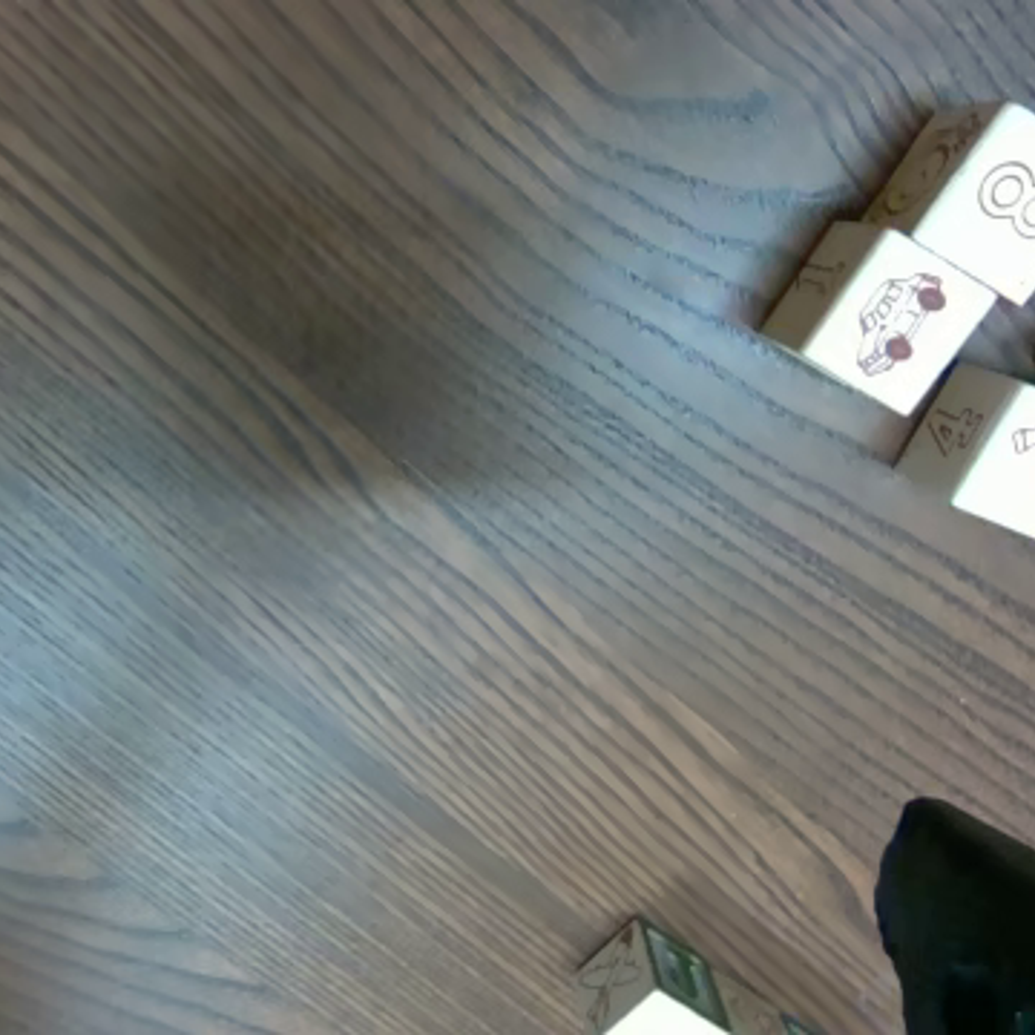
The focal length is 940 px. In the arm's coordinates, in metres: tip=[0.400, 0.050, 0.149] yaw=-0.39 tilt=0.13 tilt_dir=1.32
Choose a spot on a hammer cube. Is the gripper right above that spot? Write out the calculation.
Hammer cube: pixel (1013, 449)
Going straight down, the gripper lands at: (396, 457)
Offset right in the picture ≈ 0.139 m
Offset up in the picture ≈ 0.013 m
Picture right, in the arm's axes = (cos(yaw), sin(yaw)) = (cos(-0.39), sin(-0.39)) = (0.925, -0.380)
Picture up, in the arm's axes = (-sin(yaw), cos(yaw)) = (0.380, 0.925)
Move = offset right × picture right + offset up × picture up = 0.139 × (0.925, -0.380) + 0.013 × (0.380, 0.925) = (0.134, -0.041) m
Goal = tip + move = (0.400, 0.050) + (0.134, -0.041) = (0.534, 0.009) m
Length of the move = √(0.134² + (-0.041)²) = 0.140 m
Lined up (within 0.02 m)? 0.140 ≥ 0.02, so no
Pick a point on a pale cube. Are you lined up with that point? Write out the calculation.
Pale cube: pixel (996, 191)
Going straight down, the gripper lands at: (396, 457)
Offset right in the picture ≈ 0.122 m
Offset up in the picture ≈ 0.067 m
Picture right, in the arm's axes = (cos(yaw), sin(yaw)) = (cos(-0.39), sin(-0.39)) = (0.925, -0.380)
Picture up, in the arm's axes = (-sin(yaw), cos(yaw)) = (0.380, 0.925)
Move = offset right × picture right + offset up × picture up = 0.122 × (0.925, -0.380) + 0.067 × (0.380, 0.925) = (0.138, 0.016) m
Goal = tip + move = (0.400, 0.050) + (0.138, 0.016) = (0.538, 0.066) m
Length of the move = √(0.138² + 0.016²) = 0.139 m
Lined up (within 0.02 m)? 0.139 ≥ 0.02, so no
